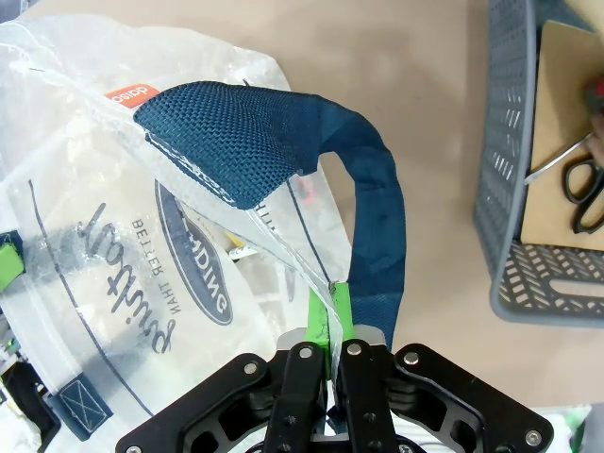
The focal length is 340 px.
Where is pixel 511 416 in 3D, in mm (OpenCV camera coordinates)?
(56, 46, 68)

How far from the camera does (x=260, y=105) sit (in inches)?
5.10

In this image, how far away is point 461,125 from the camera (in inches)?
10.69

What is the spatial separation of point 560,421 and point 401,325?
0.278 meters

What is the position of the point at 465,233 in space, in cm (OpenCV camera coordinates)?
(15.9, -0.3, 29.8)

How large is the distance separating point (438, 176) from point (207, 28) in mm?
293

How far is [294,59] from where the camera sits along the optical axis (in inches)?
12.19

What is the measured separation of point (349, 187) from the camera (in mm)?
327

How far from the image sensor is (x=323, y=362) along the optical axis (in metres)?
0.102

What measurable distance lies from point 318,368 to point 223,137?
8.3 centimetres

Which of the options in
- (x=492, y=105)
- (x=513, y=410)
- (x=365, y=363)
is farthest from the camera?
(x=492, y=105)

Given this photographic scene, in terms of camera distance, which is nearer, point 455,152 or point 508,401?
point 508,401

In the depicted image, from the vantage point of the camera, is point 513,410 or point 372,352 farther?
point 372,352

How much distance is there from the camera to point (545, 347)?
294 millimetres

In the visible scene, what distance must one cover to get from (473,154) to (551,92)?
0.328ft

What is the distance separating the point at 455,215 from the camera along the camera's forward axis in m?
0.297

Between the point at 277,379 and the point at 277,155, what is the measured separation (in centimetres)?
8.1

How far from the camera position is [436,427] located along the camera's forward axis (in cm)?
9.0

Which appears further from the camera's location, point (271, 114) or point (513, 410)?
point (271, 114)

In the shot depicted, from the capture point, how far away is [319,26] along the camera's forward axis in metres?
0.291

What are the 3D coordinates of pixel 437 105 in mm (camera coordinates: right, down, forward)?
(125, -118, 275)

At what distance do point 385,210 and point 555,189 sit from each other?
20.1cm

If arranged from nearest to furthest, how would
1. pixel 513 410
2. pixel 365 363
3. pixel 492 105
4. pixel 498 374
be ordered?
pixel 513 410, pixel 365 363, pixel 492 105, pixel 498 374
